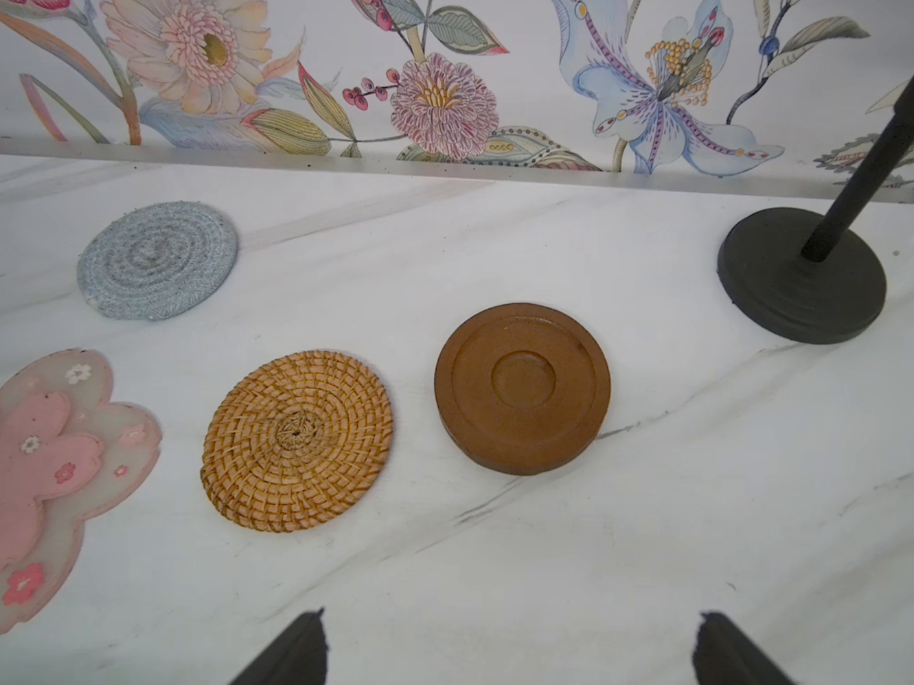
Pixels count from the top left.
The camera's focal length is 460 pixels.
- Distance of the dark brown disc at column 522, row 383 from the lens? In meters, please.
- approximately 0.291 m
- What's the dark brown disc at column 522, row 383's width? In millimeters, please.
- approximately 108 mm
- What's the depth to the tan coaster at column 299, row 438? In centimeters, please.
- approximately 27.0 cm
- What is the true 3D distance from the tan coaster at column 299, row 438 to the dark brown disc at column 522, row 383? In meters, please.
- approximately 0.137 m
